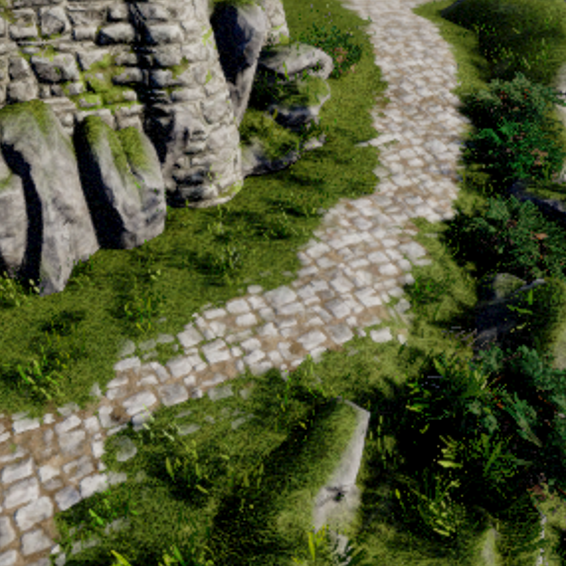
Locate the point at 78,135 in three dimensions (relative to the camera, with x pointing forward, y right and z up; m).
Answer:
(10.85, -3.64, 2.64)

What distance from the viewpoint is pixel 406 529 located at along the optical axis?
814cm

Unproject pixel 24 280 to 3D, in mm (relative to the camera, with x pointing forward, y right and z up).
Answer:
(10530, -4337, 93)

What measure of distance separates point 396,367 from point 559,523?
3.15 m

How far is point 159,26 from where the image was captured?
10.5m

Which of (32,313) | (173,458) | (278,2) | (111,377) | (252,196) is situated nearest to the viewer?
(173,458)

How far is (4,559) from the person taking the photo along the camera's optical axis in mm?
7408

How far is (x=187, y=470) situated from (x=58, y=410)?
2.10 meters

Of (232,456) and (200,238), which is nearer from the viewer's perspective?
(232,456)

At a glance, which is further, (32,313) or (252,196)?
(252,196)

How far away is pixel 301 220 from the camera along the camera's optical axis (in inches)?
483

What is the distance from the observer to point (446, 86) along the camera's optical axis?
1656 cm

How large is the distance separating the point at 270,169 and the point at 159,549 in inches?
318

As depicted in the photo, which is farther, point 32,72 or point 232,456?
point 32,72

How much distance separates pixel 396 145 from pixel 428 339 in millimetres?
5613

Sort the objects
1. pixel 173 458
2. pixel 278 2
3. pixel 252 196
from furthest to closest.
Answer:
1. pixel 278 2
2. pixel 252 196
3. pixel 173 458

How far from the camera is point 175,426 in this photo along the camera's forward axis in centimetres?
874

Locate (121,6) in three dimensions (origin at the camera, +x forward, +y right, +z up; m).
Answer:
(10.28, -2.78, 4.76)

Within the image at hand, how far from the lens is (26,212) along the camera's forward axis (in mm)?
10202

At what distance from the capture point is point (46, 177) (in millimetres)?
10047

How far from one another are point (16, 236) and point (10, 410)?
115 inches

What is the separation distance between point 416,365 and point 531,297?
6.96 ft

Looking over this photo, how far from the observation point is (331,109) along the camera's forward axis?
1510cm
